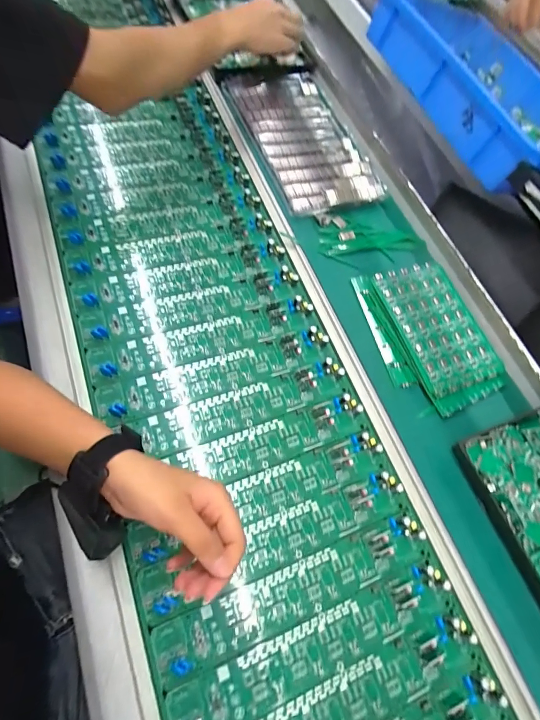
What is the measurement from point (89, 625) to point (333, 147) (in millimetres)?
694

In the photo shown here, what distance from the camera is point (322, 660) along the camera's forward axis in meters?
0.341

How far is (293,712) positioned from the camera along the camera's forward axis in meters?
0.322

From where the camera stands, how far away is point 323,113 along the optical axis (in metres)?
0.640

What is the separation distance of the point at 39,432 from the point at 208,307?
0.240 m

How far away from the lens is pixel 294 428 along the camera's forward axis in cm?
42.5

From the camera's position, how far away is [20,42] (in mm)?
386

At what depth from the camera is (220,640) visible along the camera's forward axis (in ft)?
1.097

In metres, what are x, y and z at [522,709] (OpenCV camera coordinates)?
(0.225, 0.311, 0.334)

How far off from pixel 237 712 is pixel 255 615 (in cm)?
7.0

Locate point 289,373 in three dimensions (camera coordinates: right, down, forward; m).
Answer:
(0.023, 0.016, 0.450)

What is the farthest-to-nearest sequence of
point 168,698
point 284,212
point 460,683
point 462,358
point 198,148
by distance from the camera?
point 198,148
point 284,212
point 462,358
point 460,683
point 168,698

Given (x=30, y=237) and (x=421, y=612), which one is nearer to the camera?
(x=421, y=612)

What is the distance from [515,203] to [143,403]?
569 millimetres

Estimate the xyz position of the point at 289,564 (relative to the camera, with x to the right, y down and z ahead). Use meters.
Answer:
(0.019, 0.200, 0.367)

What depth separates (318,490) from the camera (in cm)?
40.1

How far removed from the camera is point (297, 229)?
53.4cm

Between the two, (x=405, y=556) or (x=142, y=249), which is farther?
(x=142, y=249)

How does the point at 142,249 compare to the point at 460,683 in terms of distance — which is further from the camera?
the point at 142,249

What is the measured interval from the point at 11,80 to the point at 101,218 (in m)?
0.163

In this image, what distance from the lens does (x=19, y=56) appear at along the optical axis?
397 millimetres

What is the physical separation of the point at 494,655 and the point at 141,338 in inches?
19.02

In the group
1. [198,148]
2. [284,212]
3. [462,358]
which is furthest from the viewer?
[198,148]
